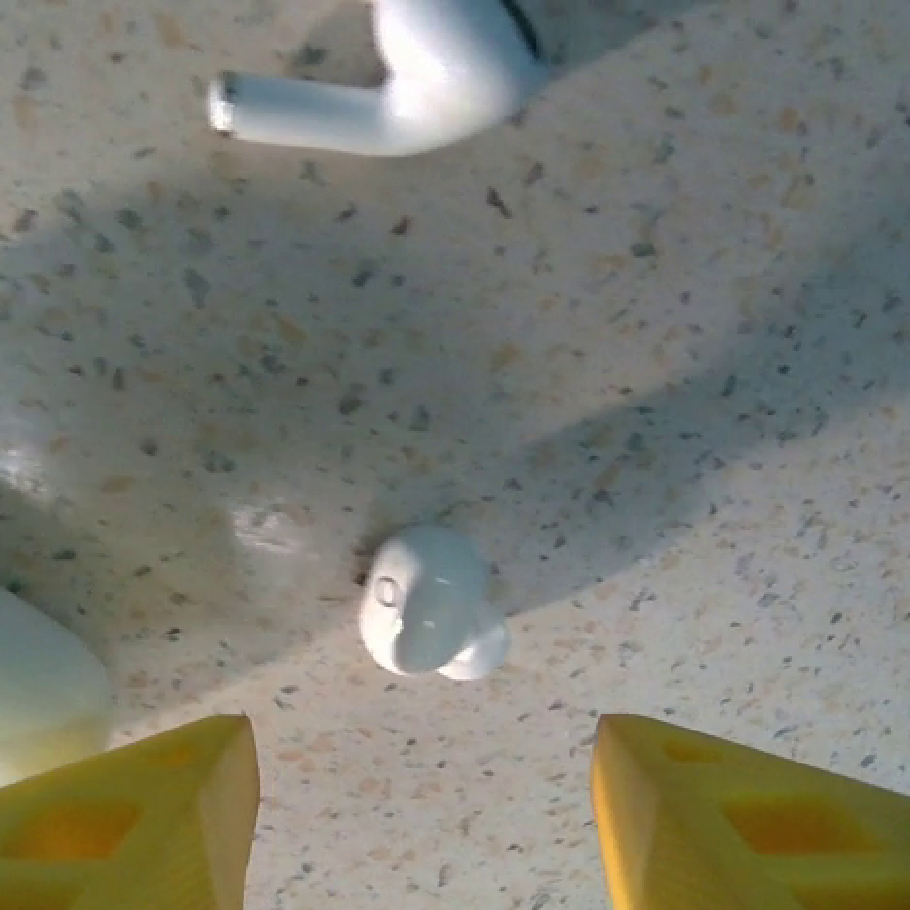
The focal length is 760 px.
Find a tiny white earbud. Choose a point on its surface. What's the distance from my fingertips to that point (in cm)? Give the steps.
Where the fingertips would meet: at (425, 755), depth ≈ 9.3 cm
Tiny white earbud: at (429, 604), depth ≈ 10.1 cm
Forward = object depth - fingertip depth = 10.1 - 9.3 = 0.8 cm
Right of the fingertips ≈ 0.1 cm
Down from the fingertips ≈ -1.7 cm
Straight-line distance = √(forward² + right² + down²) = √(0.8² + 0.1² + (-1.7)²) = 1.9 cm
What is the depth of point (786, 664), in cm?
14.1
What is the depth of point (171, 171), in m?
0.081
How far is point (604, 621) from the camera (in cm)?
12.5
